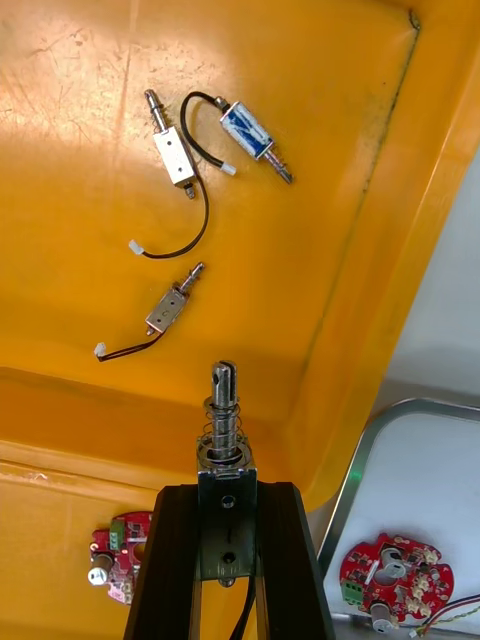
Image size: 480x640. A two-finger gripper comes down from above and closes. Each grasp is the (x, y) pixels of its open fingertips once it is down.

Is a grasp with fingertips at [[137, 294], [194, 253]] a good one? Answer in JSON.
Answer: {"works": false, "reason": "slips"}

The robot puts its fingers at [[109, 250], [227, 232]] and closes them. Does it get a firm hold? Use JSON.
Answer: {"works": true}

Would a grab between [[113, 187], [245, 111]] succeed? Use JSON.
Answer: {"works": false, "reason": "blocked"}

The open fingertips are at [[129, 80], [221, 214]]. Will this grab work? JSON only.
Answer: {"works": false, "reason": "slips"}

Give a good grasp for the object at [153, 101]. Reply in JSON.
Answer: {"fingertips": [[149, 181], [200, 120]]}

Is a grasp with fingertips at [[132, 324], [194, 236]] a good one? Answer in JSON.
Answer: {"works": false, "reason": "slips"}

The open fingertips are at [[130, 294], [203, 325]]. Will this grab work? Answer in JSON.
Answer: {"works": true}

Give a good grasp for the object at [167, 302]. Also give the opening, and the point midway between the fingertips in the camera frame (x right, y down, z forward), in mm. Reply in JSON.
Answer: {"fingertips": [[156, 276], [201, 310]], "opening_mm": 37, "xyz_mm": [-33, -11, 258]}

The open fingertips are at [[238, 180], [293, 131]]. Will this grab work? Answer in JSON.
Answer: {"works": false, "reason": "blocked"}

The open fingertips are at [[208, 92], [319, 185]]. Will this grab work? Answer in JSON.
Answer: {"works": true}

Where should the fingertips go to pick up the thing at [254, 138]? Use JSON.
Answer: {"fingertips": [[193, 106], [320, 188]]}

